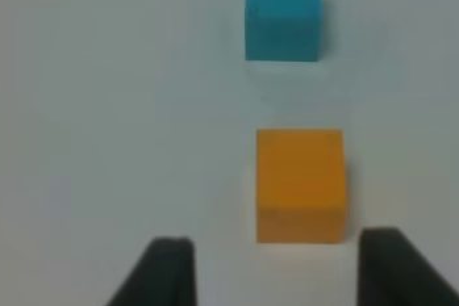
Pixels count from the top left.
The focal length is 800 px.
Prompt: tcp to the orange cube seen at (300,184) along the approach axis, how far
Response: 20.4 cm.

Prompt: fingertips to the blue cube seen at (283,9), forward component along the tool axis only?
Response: 28.9 cm.

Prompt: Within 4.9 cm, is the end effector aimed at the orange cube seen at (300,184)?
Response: No.

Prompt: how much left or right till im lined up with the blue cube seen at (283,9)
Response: Right by 2.7 cm.

